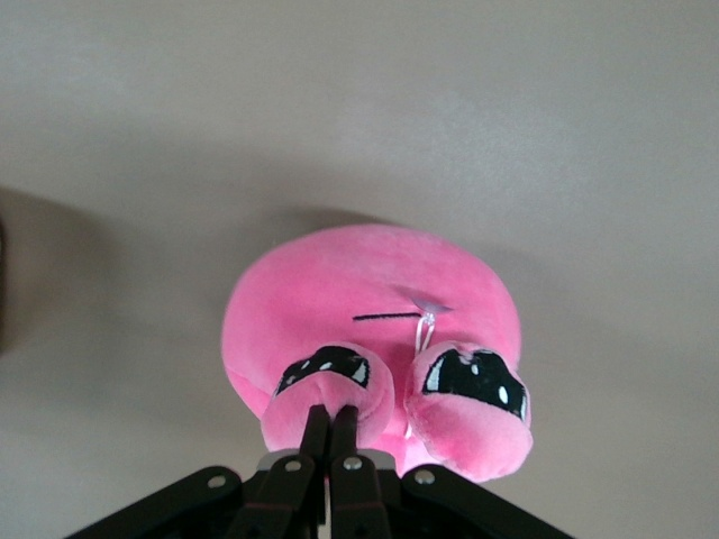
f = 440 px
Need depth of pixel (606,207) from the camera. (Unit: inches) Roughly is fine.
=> 15 in
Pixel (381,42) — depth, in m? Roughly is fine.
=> 0.35 m
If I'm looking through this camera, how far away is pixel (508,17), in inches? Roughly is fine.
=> 13 in
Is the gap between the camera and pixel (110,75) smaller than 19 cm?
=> no
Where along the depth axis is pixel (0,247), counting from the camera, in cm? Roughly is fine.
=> 41 cm
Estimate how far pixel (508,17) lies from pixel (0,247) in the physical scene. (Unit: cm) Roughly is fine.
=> 50 cm
